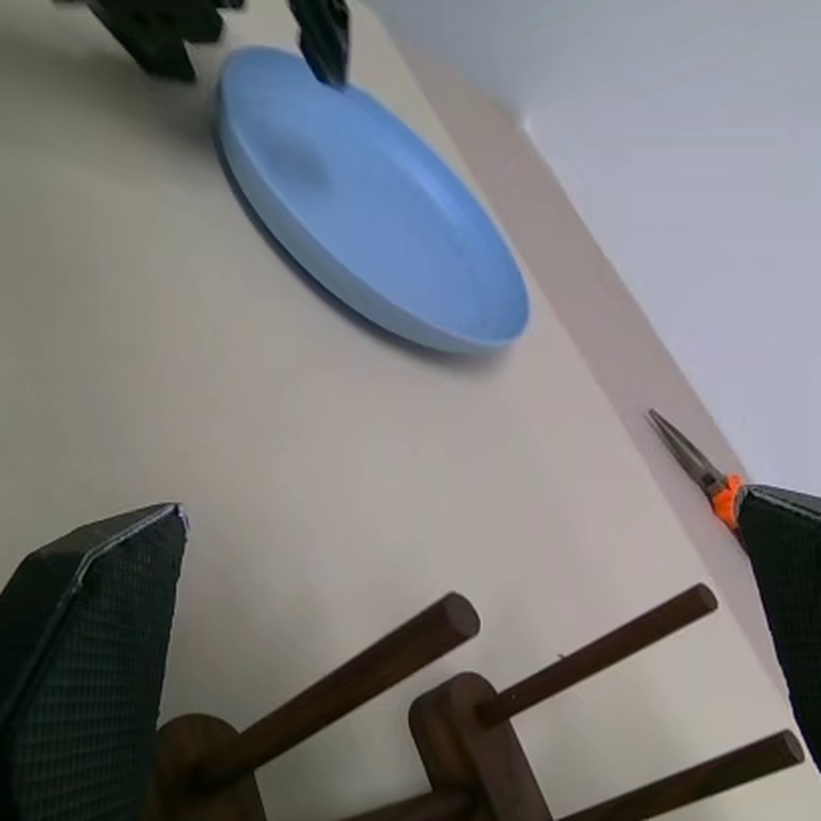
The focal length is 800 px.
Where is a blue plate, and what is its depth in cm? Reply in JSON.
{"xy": [341, 181], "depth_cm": 40.9}
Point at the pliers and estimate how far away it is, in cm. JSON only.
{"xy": [719, 491], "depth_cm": 53.0}
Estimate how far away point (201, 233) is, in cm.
30.9
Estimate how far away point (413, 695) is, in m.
0.246
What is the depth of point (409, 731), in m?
0.237
